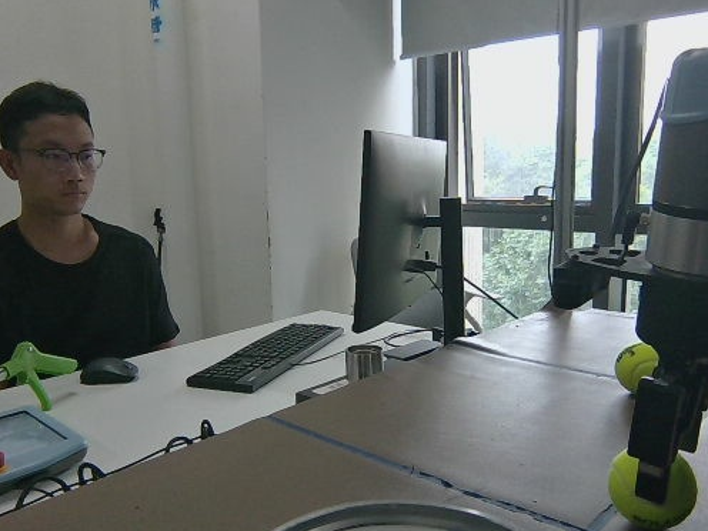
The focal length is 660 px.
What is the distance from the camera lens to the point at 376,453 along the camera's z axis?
0.69 meters

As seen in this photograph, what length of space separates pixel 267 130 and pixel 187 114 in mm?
428

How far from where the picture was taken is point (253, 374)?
1238 millimetres

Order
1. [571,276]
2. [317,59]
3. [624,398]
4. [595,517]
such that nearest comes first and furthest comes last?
[571,276], [595,517], [624,398], [317,59]

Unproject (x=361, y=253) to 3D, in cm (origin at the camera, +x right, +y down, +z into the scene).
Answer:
(1.2, -1.9, 103.7)

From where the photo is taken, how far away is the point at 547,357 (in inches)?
39.92

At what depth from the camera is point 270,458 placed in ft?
2.23

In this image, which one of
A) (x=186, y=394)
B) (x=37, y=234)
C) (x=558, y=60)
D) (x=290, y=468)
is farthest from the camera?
(x=37, y=234)

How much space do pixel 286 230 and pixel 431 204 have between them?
1.26 meters

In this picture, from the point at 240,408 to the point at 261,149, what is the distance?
1490mm

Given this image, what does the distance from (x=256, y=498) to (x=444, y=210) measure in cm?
74.4

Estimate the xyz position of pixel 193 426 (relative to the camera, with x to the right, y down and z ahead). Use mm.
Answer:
(-251, 252, 1032)

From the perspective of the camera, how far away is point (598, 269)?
48.9cm

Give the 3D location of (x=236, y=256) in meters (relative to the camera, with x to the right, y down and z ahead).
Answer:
(-0.461, -0.036, 2.600)

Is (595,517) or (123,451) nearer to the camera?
(595,517)

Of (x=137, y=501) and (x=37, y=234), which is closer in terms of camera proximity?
(x=137, y=501)

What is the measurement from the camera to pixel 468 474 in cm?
63.7

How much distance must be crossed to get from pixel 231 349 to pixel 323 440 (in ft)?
2.61

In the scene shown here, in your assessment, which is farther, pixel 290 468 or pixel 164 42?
pixel 164 42

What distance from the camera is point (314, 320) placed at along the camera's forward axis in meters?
1.74

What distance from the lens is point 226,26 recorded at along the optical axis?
2462 mm

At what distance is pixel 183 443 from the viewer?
843 mm

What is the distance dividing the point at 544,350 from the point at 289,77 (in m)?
1.75
